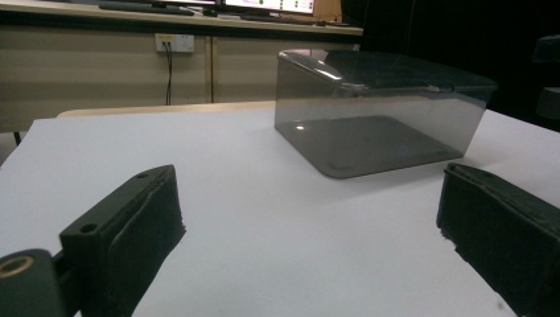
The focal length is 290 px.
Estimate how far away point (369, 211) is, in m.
0.260
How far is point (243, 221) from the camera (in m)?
0.234
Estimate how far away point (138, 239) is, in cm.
6.9
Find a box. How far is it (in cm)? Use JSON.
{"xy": [377, 112], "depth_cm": 27.7}
